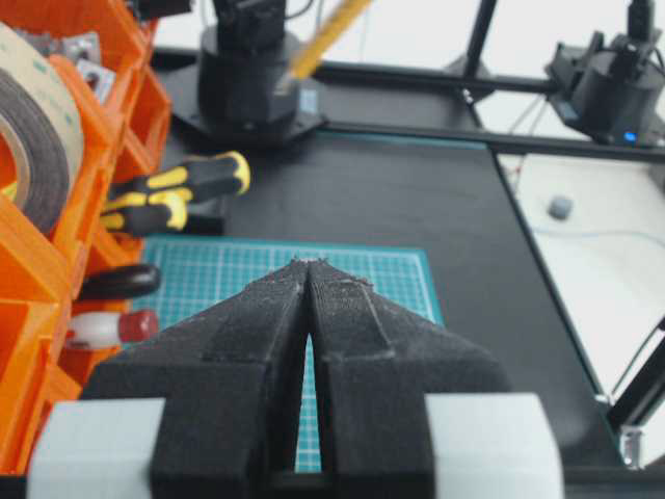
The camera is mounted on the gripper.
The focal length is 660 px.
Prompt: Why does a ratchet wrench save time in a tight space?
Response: It can turn a fastener with short back-and-forth swings without being lifted off and reset each time.

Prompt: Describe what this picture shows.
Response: A black gripper reaches over a dark work surface with a green gridded cutting mat, next to orange bins holding a roll of tape and tools with yellow-and-black handles, with black robot-like equipment in the background.

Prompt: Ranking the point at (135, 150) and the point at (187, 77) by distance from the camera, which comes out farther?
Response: the point at (187, 77)

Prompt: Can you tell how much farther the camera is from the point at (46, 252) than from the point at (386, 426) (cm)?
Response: approximately 17.6 cm

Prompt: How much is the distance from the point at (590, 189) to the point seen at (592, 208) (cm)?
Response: approximately 11.0 cm

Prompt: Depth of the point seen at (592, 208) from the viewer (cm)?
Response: approximately 214.5 cm

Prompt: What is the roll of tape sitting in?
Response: The roll of tape is in an orange bin on the left.

